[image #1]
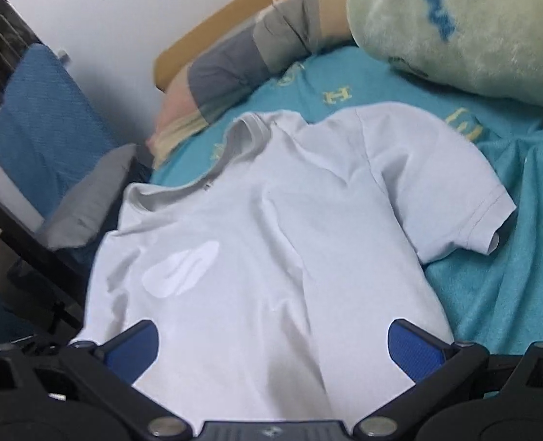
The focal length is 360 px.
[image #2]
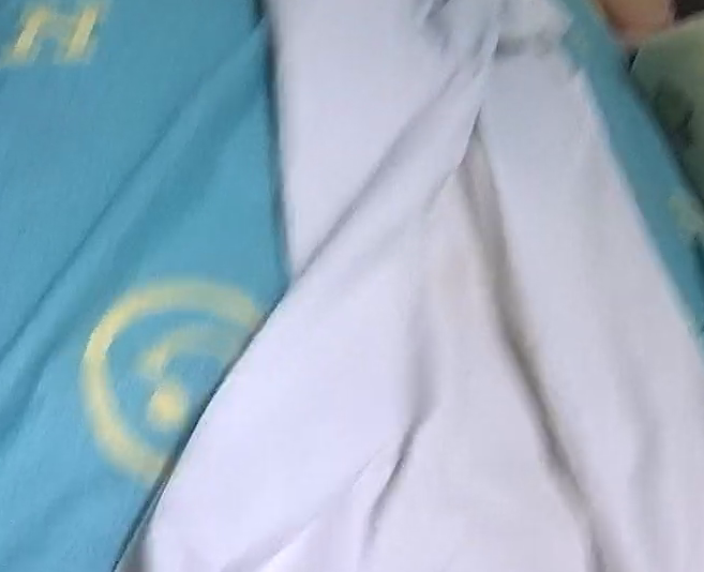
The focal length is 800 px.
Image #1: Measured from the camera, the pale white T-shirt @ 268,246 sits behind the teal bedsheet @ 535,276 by 12.1cm.
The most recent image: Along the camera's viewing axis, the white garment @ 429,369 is 30.1cm out.
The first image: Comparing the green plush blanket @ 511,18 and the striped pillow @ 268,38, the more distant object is the striped pillow.
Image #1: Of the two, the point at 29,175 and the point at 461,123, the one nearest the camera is the point at 461,123.
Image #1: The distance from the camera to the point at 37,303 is 127.9cm.
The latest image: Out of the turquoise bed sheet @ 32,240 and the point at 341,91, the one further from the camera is the point at 341,91.
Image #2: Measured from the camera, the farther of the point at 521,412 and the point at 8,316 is the point at 521,412.
